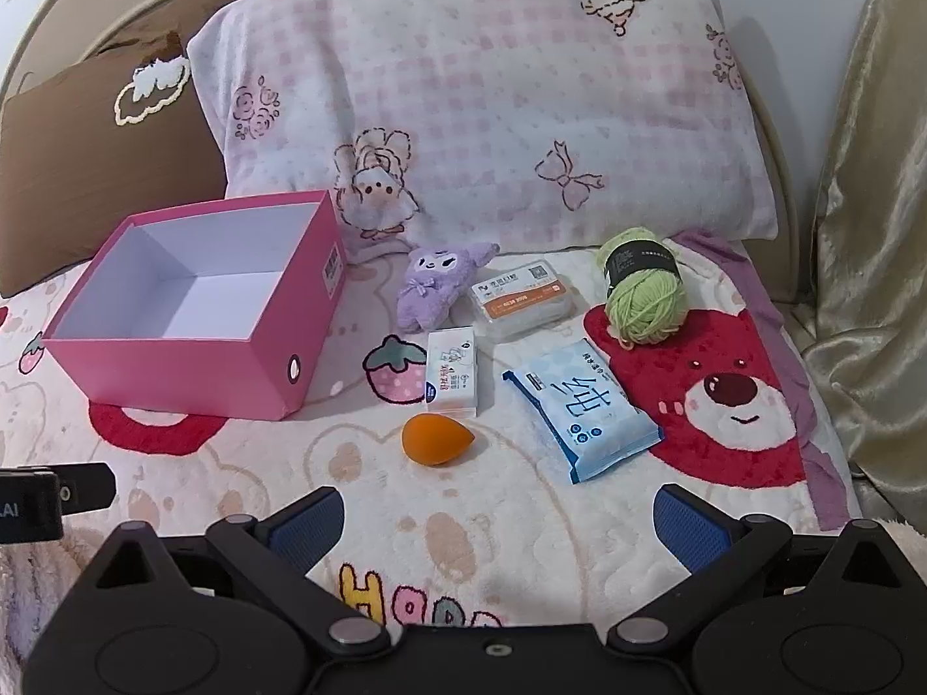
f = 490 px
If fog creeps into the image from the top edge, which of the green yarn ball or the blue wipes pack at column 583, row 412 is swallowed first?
the green yarn ball
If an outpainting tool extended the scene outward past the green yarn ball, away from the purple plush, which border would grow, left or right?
right
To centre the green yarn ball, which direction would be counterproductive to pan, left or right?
left
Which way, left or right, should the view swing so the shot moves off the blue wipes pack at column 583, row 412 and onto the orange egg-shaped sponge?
left
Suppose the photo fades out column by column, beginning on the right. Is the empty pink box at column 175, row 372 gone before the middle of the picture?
no
